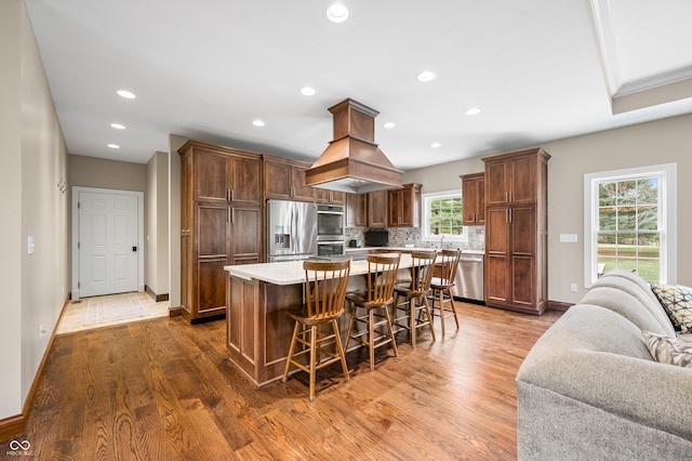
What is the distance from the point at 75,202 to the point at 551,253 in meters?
8.08

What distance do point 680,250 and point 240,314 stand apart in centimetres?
511

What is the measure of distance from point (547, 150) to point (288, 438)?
519cm

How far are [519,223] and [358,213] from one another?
330cm

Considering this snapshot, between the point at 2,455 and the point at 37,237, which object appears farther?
the point at 37,237

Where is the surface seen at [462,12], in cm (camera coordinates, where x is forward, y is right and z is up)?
(195, 76, 143)

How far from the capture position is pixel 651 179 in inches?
153

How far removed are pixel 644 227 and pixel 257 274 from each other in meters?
4.91

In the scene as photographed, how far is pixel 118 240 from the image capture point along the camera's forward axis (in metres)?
5.81

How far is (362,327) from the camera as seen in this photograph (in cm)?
315

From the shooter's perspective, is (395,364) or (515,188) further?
(515,188)

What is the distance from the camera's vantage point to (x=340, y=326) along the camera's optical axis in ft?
9.57

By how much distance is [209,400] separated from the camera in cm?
218

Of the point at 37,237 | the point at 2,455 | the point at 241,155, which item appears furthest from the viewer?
the point at 241,155

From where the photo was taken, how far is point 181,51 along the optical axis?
2.35 meters

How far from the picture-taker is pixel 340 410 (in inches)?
80.6

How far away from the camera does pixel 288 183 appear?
15.8 feet

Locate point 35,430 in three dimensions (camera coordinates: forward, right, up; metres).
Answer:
(1.86, -1.94, -1.24)

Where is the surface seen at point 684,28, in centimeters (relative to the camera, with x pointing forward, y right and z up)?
(245, 278, 165)

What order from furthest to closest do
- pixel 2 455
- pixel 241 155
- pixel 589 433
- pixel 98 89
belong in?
pixel 241 155 → pixel 98 89 → pixel 2 455 → pixel 589 433

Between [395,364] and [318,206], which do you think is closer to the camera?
[395,364]

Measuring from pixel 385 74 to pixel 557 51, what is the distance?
136cm

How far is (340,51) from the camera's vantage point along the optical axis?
235 centimetres
